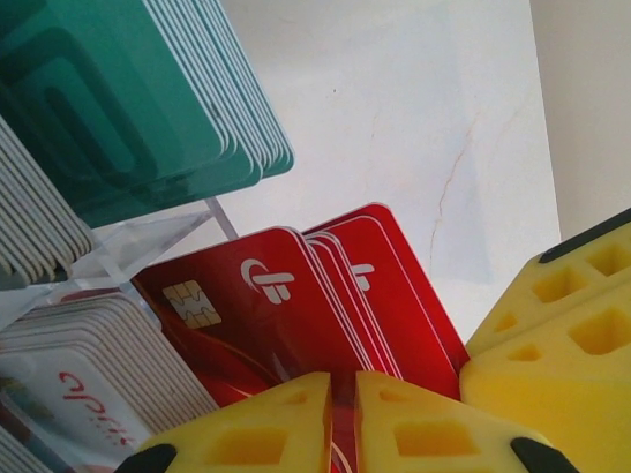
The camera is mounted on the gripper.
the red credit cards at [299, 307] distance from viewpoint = 83 millimeters
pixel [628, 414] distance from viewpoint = 65 millimeters
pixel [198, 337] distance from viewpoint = 94 millimeters
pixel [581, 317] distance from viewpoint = 83 millimeters
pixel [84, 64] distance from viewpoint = 78 millimeters
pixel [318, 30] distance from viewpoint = 244 millimeters
